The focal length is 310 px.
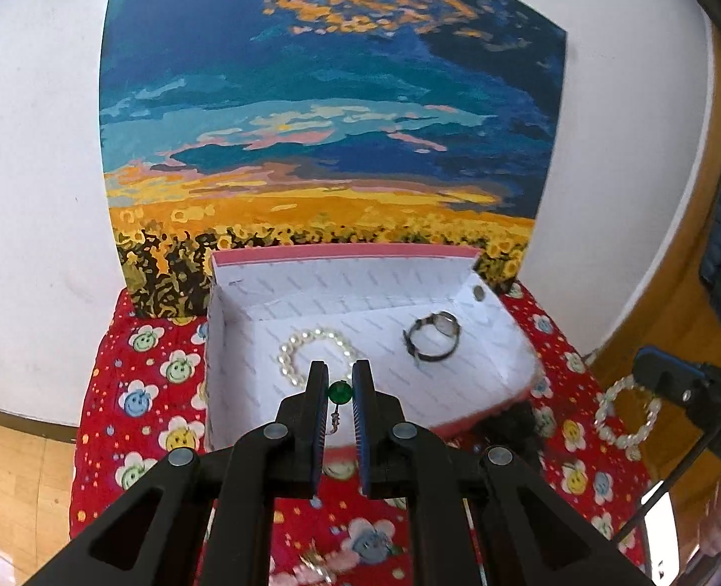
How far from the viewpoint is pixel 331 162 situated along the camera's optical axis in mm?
259

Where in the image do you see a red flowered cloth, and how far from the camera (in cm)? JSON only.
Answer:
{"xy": [149, 422], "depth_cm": 20.0}

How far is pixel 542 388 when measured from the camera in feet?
0.970

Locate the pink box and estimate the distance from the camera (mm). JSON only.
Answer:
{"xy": [465, 380], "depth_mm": 292}

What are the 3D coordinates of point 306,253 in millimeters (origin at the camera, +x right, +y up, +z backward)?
(-49, 36, -275)

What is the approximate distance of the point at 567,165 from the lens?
1.256ft

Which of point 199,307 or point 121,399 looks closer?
point 121,399

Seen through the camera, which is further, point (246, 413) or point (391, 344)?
point (391, 344)

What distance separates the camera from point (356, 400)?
0.322 feet

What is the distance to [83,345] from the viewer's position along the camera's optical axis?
13.32 inches

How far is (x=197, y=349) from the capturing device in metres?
0.271

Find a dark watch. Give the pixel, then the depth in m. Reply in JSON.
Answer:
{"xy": [434, 342], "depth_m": 0.326}

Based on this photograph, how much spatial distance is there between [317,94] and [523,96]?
23.4 cm

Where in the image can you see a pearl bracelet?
(290, 350)

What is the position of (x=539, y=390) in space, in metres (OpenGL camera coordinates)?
(0.203, -0.109, -0.293)

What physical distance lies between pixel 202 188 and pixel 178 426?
20.7 cm

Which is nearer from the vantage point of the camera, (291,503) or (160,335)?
(291,503)

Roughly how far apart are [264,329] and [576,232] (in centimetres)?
56.7

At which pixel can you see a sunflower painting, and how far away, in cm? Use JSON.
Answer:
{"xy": [329, 172], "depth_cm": 26.4}

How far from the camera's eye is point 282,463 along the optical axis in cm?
7.1

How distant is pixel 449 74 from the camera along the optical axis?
23.5 cm

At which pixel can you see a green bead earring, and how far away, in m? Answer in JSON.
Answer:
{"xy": [340, 393], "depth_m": 0.120}

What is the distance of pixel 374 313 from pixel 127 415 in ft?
0.912
